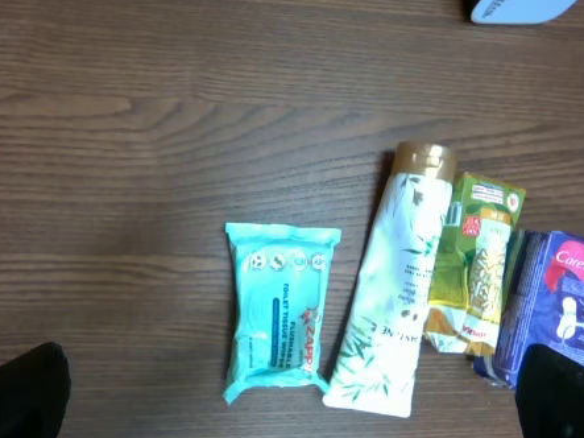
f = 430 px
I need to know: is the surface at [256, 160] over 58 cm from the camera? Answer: no
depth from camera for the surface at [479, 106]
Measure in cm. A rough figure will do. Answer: approximately 38 cm
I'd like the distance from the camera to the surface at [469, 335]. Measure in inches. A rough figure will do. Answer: approximately 13 in
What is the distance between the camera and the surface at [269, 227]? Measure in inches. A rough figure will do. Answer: approximately 13 in
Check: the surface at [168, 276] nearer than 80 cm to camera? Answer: yes
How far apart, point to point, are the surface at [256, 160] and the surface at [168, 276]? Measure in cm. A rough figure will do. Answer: approximately 11 cm
